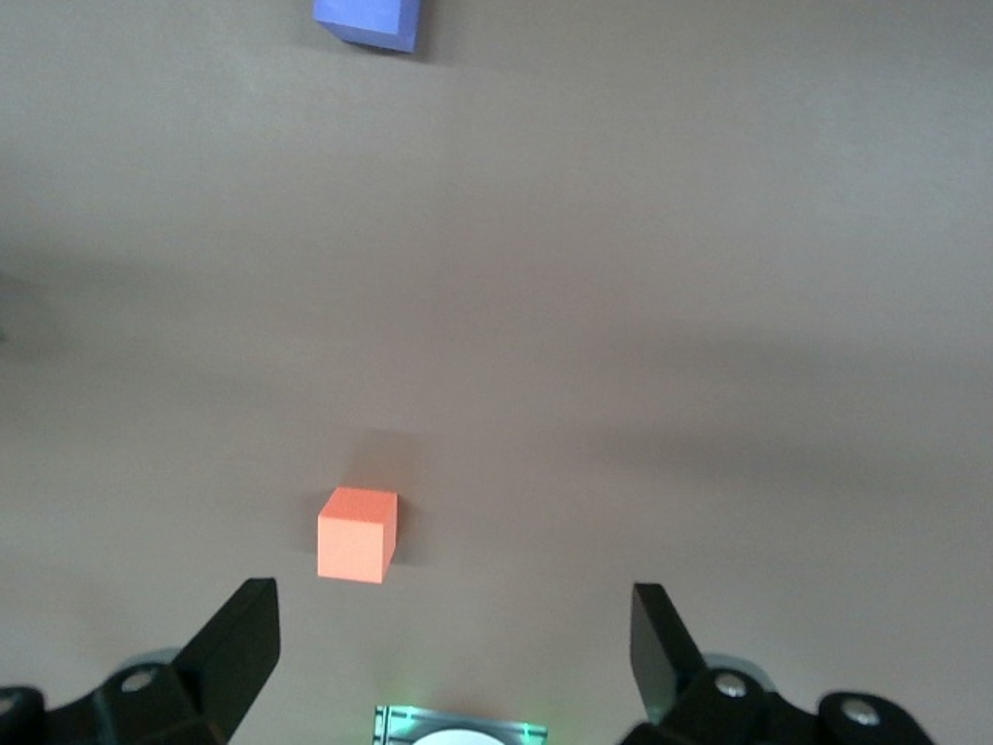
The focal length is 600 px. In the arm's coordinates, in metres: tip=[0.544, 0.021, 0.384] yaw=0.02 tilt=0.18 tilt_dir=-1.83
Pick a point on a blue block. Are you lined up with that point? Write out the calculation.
Blue block: pixel (384, 24)
Spot straight below the gripper: (504, 319)
Error right in the image ≈ -0.078 m
Error up in the image ≈ 0.221 m
Image right, in the arm's axes = (cos(yaw), sin(yaw)) = (cos(0.02), sin(0.02)) = (1.000, 0.020)
Image up, in the arm's axes = (-sin(yaw), cos(yaw)) = (-0.020, 1.000)
Move = error right × image right + error up × image up = -0.078 × (1.000, 0.020) + 0.221 × (-0.020, 1.000) = (-0.082, 0.219) m
New position = tip + move = (0.544, 0.021) + (-0.082, 0.219) = (0.462, 0.240) m
Distance to move = √((-0.082)² + 0.219²) = 0.234 m
Lined up (within 0.02 m)? 0.234 ≥ 0.02, so no
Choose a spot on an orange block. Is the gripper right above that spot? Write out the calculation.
Orange block: pixel (357, 520)
Spot straight below the gripper: (504, 319)
Error right in the image ≈ -0.131 m
Error up in the image ≈ -0.172 m
Image right, in the arm's axes = (cos(yaw), sin(yaw)) = (cos(0.02), sin(0.02)) = (1.000, 0.020)
Image up, in the arm's axes = (-sin(yaw), cos(yaw)) = (-0.020, 1.000)
Move = error right × image right + error up × image up = -0.131 × (1.000, 0.020) + (-0.172) × (-0.020, 1.000) = (-0.128, -0.175) m
New position = tip + move = (0.544, 0.021) + (-0.128, -0.175) = (0.416, -0.154) m
Distance to move = √((-0.128)² + (-0.175)²) = 0.217 m
Lined up (within 0.02 m)? 0.217 ≥ 0.02, so no
